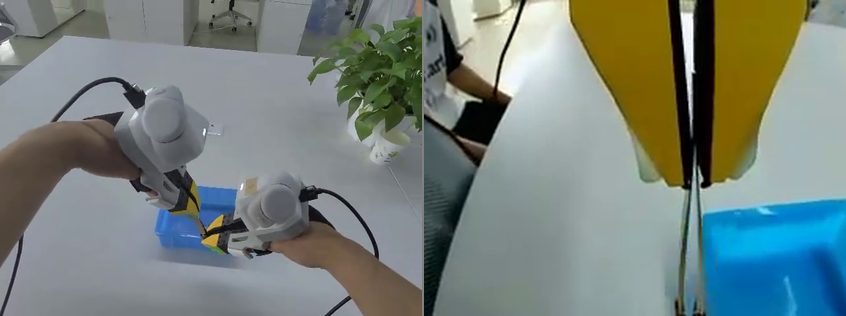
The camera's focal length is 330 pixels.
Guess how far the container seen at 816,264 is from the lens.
21.9 centimetres
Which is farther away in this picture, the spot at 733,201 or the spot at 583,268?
the spot at 733,201
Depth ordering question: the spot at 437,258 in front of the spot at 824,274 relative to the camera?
no
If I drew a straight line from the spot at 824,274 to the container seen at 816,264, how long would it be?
1.0 centimetres
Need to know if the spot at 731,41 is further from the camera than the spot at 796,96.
no
